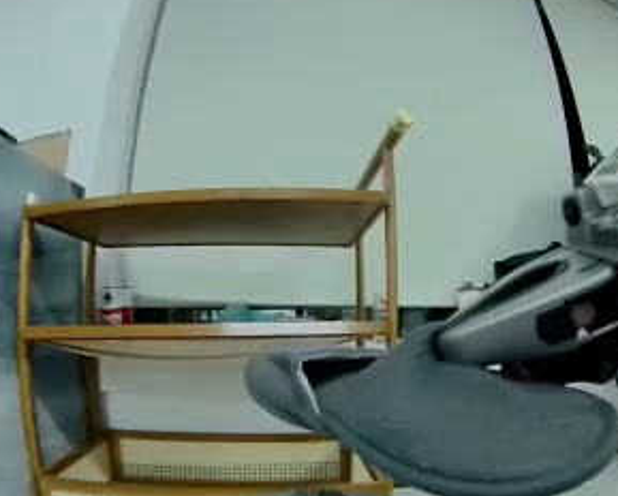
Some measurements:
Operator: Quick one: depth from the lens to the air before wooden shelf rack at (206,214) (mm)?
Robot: 577mm
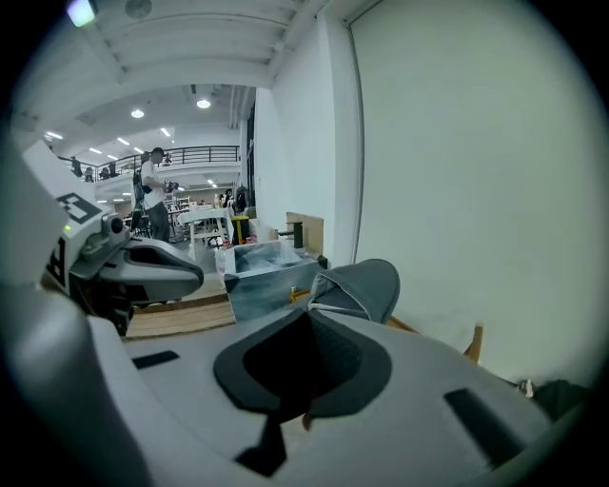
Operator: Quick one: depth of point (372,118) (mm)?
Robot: 581mm
